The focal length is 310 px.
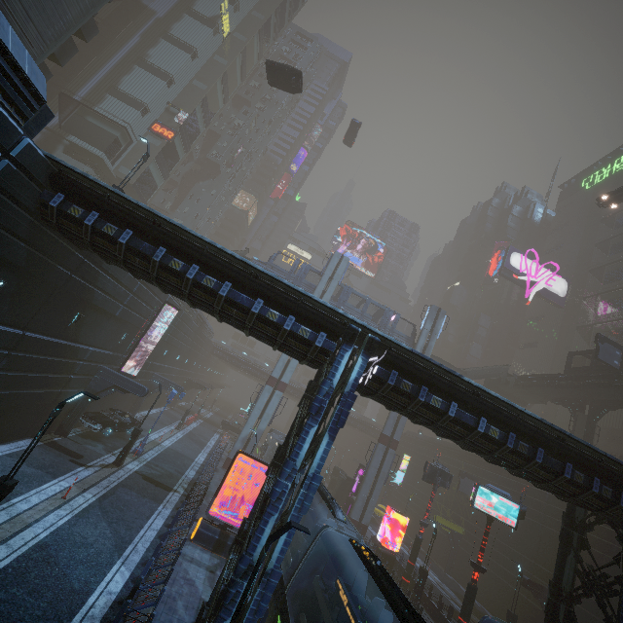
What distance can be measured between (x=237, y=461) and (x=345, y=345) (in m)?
25.3

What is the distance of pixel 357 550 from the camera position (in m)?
10.8

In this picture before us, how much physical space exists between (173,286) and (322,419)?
27.0 ft

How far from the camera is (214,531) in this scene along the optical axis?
652 inches

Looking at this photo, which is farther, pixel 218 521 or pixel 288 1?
pixel 288 1

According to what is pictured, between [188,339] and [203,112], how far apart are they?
118 ft

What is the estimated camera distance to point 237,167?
211 ft

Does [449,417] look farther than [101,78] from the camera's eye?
No

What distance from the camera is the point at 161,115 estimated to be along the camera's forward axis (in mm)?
44375

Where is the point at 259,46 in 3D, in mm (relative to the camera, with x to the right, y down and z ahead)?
(-9112, -46410, 54500)

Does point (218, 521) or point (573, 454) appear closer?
point (573, 454)

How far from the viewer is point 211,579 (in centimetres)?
1416

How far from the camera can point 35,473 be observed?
50.2 ft

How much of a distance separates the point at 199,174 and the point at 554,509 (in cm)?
7208

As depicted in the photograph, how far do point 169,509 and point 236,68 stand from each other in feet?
203

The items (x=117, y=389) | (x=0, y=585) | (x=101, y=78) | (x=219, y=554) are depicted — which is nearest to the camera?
(x=0, y=585)

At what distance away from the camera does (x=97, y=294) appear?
17328mm

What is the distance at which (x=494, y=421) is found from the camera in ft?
40.9

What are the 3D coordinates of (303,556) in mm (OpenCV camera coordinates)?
(-328, 9708, 12352)

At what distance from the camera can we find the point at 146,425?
32.3 metres

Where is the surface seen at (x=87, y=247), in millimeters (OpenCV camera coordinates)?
(-9010, -2560, 12508)

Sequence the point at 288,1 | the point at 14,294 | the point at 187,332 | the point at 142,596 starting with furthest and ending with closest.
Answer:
the point at 288,1
the point at 187,332
the point at 14,294
the point at 142,596

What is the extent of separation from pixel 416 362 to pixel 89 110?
51.1 meters
